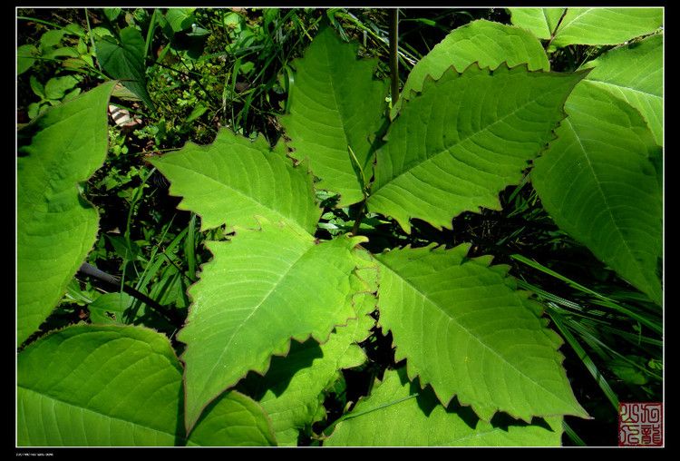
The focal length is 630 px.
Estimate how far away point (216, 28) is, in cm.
59.1
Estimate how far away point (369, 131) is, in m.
0.405
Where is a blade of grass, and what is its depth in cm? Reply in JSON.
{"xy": [592, 292], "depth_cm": 45.6}
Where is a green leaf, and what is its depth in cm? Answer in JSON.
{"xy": [56, 201], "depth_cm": 35.4}
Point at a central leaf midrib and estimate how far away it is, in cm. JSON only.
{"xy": [469, 332], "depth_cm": 38.2}
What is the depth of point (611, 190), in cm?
41.1
